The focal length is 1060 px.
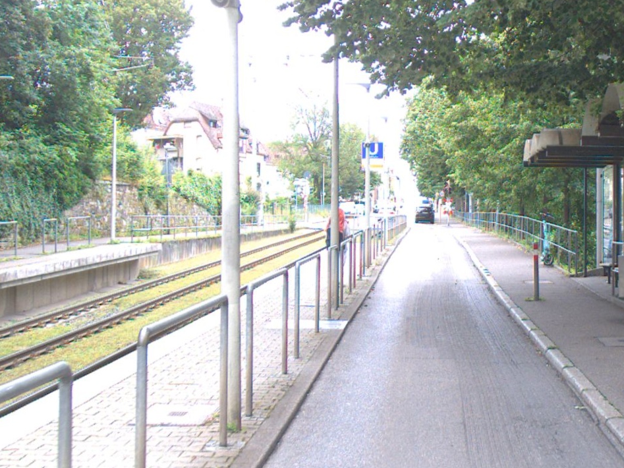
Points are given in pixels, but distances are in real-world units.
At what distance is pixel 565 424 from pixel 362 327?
638 cm

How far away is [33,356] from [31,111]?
18.2 meters

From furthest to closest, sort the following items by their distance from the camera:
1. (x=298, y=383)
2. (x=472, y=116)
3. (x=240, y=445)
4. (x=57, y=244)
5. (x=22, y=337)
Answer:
(x=472, y=116) > (x=57, y=244) > (x=22, y=337) > (x=298, y=383) > (x=240, y=445)

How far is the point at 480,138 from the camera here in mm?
37409

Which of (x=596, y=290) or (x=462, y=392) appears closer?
(x=462, y=392)

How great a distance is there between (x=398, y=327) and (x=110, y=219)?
31339mm

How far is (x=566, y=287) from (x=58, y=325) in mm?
11204

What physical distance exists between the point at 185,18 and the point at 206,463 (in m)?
60.6

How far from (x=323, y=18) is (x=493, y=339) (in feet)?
15.8

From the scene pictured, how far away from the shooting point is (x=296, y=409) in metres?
8.16

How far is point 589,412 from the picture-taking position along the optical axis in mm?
8198

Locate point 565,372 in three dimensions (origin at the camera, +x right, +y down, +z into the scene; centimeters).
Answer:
(245, 129, 1017)

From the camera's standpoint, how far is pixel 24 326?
74.4 feet

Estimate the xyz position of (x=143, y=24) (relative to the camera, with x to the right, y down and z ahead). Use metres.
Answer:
(-9.54, -11.44, 62.42)

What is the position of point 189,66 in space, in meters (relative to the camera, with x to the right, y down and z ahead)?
(-7.54, -9.98, 67.62)

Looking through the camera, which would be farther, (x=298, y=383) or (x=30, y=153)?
(x=30, y=153)

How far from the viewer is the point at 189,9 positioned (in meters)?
64.9

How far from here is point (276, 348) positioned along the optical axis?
11.5m

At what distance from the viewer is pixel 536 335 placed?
12802 mm

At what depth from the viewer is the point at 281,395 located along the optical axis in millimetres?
8750

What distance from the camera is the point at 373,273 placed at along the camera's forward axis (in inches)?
903

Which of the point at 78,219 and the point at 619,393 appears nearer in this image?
the point at 619,393

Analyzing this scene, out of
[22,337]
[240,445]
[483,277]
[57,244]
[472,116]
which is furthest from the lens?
[472,116]
